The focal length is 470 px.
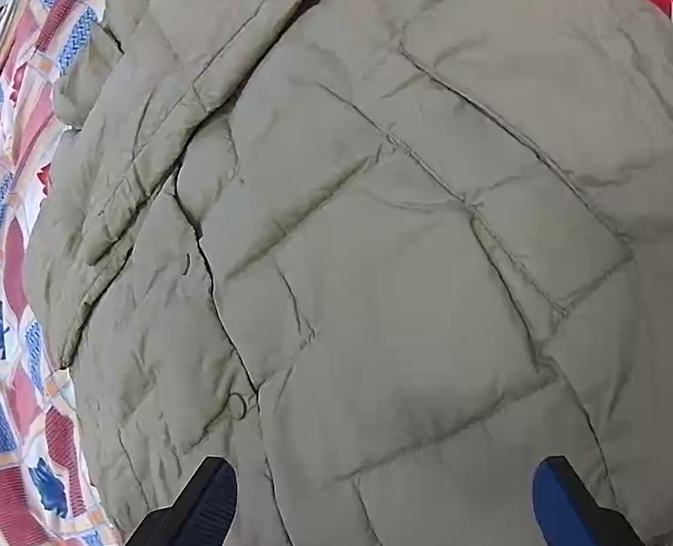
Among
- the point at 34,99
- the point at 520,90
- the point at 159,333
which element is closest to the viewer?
the point at 520,90

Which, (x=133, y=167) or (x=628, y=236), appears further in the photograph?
(x=133, y=167)

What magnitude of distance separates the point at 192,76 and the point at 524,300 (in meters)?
0.261

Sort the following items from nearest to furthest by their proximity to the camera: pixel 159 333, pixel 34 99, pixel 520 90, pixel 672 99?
1. pixel 672 99
2. pixel 520 90
3. pixel 159 333
4. pixel 34 99

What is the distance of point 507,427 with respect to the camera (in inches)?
6.39

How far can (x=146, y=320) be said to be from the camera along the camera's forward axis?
328 millimetres

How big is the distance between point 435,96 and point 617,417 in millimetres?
158

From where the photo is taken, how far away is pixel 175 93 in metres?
0.310

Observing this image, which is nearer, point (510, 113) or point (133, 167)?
point (510, 113)

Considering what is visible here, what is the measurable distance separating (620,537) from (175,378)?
0.912 ft

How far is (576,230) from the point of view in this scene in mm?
163

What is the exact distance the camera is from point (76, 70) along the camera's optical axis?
0.416 meters

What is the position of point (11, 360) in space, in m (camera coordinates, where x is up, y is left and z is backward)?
(-0.119, 0.542, -0.637)

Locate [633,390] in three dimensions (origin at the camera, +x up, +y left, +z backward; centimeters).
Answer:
(-3.8, -10.3, -13.7)

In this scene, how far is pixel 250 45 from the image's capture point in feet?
0.886

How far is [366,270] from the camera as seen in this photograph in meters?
0.215

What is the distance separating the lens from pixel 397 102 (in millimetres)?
219

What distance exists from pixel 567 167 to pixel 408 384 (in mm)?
110

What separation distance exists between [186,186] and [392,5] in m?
0.185

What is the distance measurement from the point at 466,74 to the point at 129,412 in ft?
1.103

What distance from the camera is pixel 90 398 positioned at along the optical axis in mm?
406

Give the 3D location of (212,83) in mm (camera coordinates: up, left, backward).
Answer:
(127, 83, -290)

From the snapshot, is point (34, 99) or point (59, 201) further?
point (34, 99)
